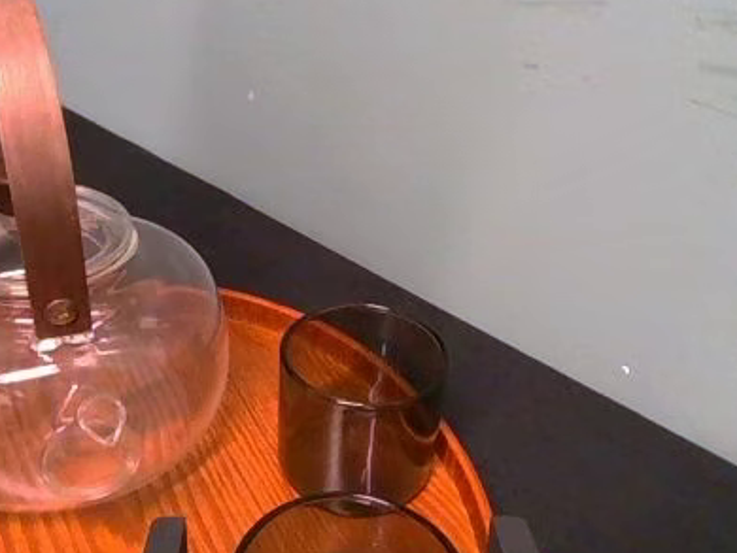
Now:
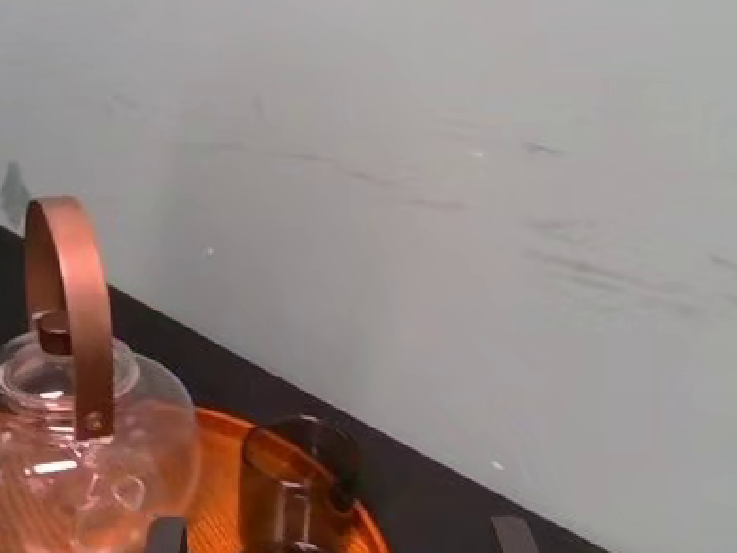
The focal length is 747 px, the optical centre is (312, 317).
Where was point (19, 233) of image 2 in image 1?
hidden
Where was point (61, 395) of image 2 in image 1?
[24, 274]
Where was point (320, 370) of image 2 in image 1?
[388, 244]
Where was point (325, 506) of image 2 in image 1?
[400, 427]
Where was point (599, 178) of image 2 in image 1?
out of view
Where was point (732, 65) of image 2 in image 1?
out of view
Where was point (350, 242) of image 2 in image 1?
[431, 69]
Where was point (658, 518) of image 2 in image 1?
out of view
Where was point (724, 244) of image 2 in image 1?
out of view
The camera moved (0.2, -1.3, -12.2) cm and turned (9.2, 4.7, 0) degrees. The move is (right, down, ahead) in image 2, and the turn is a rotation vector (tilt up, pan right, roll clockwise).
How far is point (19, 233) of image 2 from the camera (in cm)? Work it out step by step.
In image 1: hidden, so can't triangulate
Estimated depth ≈ 89.2 cm
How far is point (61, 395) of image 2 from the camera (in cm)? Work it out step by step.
In image 1: (24, 274)
Lens distortion: small
With the camera's turn undone = (24, 274) rotated by (-9.2, -4.7, 0) degrees = (-50, 395)
Disparity in x = -50 - 61 = -111 px
Pixels from centre = -50 - 312 = -362 px
Depth = (focal length * move right - pixels from centre * move ahead) / disparity = (747 * 0.2 - (-362) * (-12.2)) / (-111) = (149.4 - 4416.4) / (-111) = -4267 / (-111) = 38.4 cm
